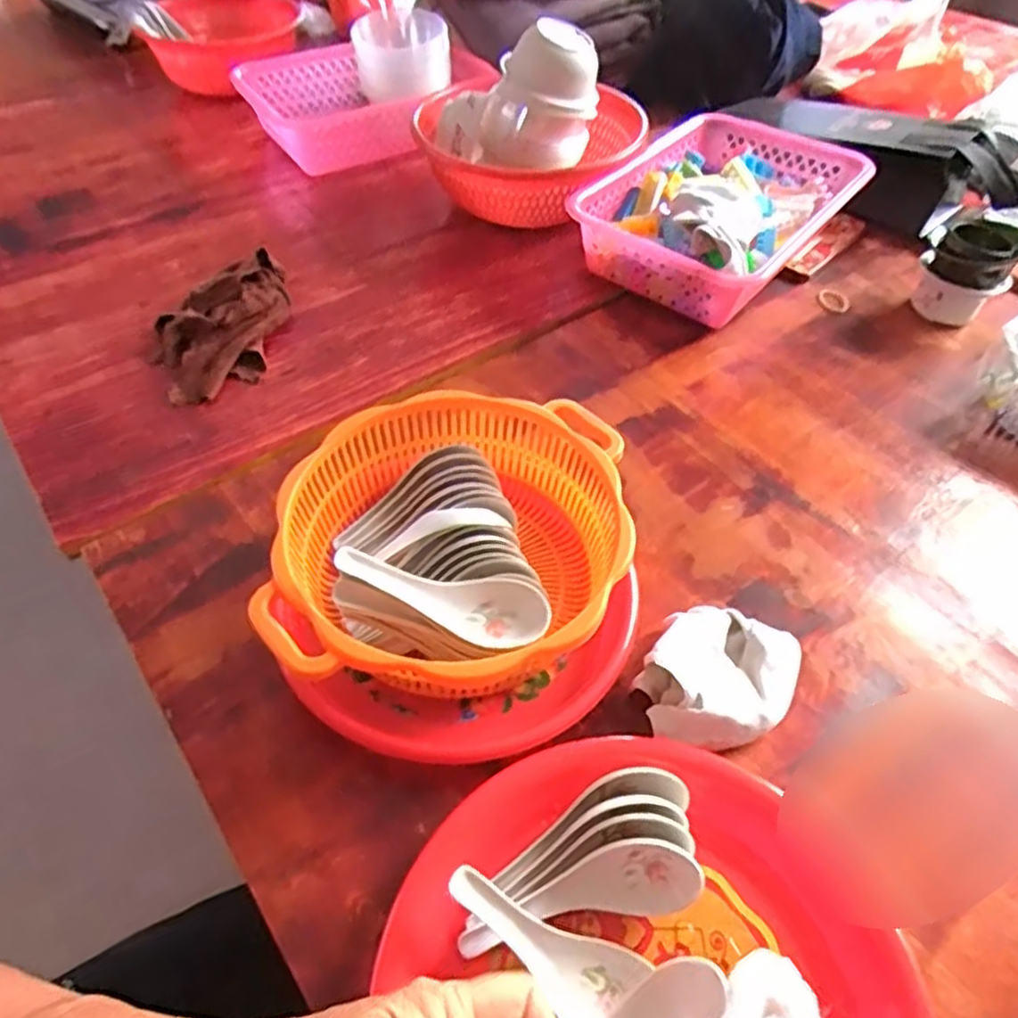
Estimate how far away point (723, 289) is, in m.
0.728
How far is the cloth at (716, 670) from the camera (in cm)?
45.0
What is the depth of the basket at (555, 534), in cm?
48.1
